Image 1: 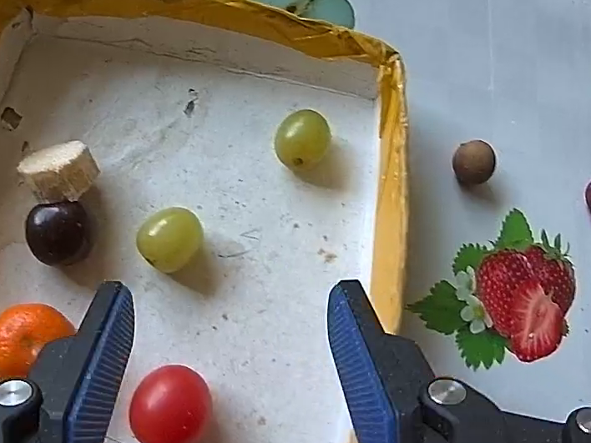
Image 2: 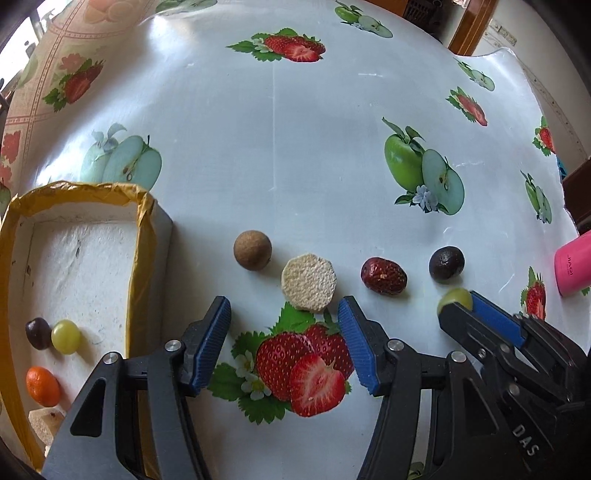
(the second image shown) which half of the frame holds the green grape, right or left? Right.
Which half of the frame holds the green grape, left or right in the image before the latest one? Left.
